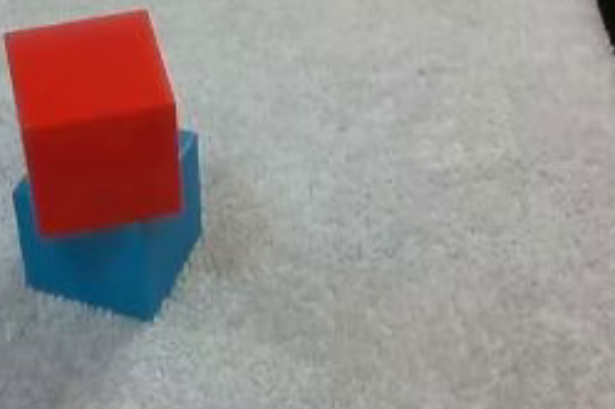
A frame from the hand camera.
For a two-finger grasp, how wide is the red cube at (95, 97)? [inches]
Close to 1.5 in.
